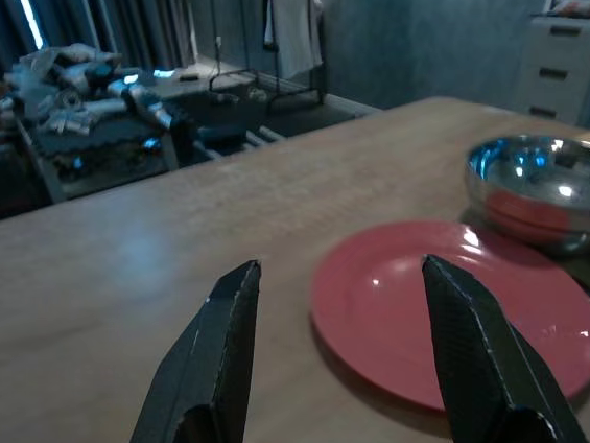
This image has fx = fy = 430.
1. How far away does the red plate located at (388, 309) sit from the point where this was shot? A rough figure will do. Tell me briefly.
The camera sees the red plate located at (388, 309) at a depth of 32 cm.
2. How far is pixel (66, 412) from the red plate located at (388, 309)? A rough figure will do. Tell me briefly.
The Euclidean distance from pixel (66, 412) to the red plate located at (388, 309) measures 23 cm.
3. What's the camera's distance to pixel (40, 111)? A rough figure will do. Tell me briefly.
The range from the camera to pixel (40, 111) is 136 cm.
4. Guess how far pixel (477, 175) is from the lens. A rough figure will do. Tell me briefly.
The range from the camera to pixel (477, 175) is 37 cm.
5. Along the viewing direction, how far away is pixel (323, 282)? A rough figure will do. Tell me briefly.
Measured from the camera, pixel (323, 282) is 34 cm away.
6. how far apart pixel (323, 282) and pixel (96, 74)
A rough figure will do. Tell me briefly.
Measured in 3D, the distance from pixel (323, 282) to pixel (96, 74) is 148 cm.
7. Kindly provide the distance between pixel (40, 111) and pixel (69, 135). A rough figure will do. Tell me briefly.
A straight line from pixel (40, 111) to pixel (69, 135) would be 14 cm long.
